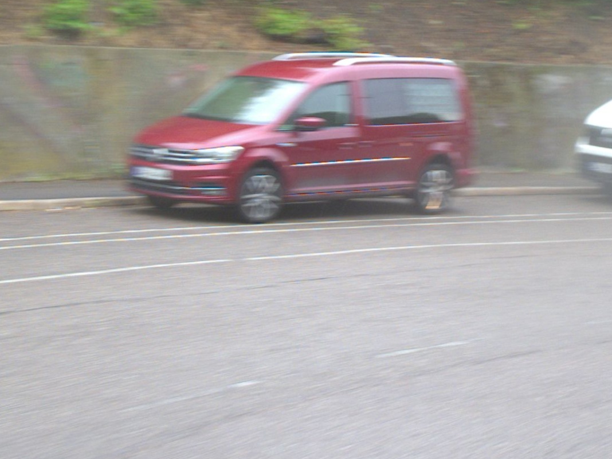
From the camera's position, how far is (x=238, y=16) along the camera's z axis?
27.9 m

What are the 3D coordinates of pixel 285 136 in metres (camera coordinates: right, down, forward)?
(-0.22, -1.03, 21.86)

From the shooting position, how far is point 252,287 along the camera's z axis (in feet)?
53.7

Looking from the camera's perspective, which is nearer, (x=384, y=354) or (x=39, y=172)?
(x=384, y=354)

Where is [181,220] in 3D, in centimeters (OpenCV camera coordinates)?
(-136, -10, 2151)

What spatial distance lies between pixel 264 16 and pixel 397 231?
7.43 metres

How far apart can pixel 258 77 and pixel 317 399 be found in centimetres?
1256

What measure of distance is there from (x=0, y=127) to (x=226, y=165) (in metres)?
4.17

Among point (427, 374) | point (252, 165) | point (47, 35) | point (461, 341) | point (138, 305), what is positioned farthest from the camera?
point (47, 35)

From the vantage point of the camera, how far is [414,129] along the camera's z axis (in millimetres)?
23407

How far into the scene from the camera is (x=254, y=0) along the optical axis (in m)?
28.5

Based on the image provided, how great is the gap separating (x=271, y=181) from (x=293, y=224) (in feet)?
1.77

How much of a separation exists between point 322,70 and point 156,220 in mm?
2986

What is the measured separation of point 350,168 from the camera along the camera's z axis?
22.5 meters

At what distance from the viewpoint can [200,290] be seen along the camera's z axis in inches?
634

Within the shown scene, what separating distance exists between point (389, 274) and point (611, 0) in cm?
1602

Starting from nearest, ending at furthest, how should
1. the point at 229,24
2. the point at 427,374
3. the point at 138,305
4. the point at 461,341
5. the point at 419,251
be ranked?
the point at 427,374
the point at 461,341
the point at 138,305
the point at 419,251
the point at 229,24

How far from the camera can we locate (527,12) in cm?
3171

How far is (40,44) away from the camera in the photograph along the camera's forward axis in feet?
82.8

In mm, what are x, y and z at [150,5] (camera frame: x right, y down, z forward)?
(-2107, -3031, 26636)

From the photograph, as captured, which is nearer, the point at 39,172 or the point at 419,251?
the point at 419,251

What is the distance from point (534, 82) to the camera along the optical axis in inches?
1189

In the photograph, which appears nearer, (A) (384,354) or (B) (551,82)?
(A) (384,354)
